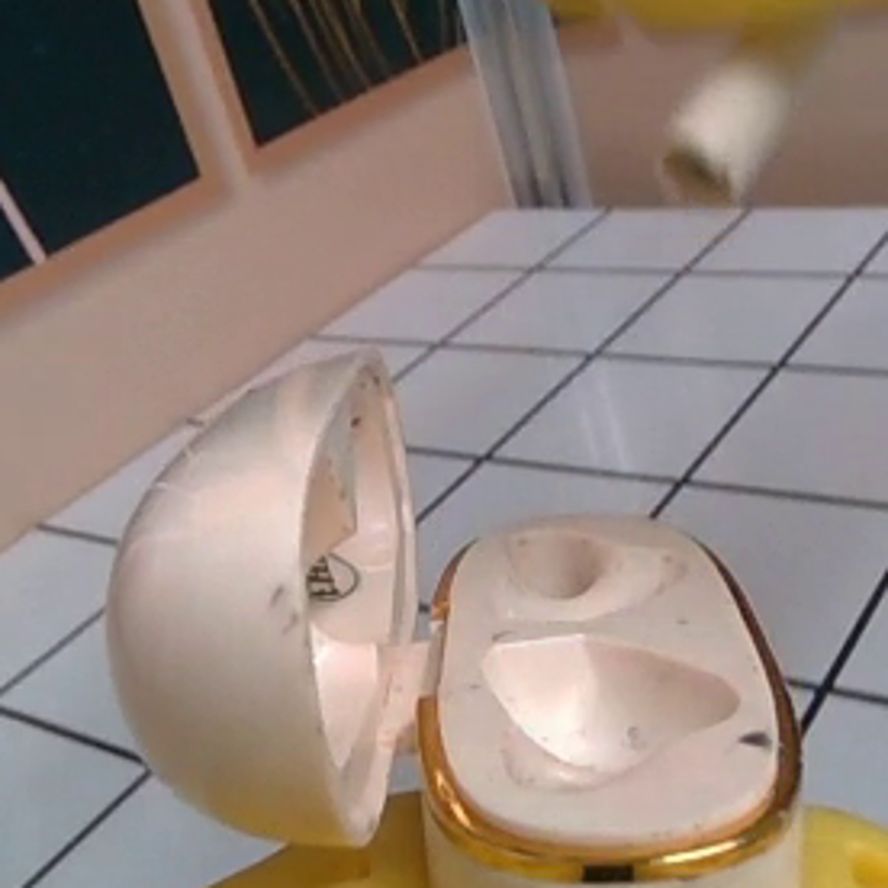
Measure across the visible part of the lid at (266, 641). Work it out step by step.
True size ≈ 2.8 cm
Endpoints: (242, 396), (286, 841)
Size in pixels = √((286 − 242)² + (841 − 396)²) = 447 px
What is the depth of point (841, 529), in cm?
46.3
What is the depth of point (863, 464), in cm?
49.7
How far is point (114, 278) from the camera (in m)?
0.635
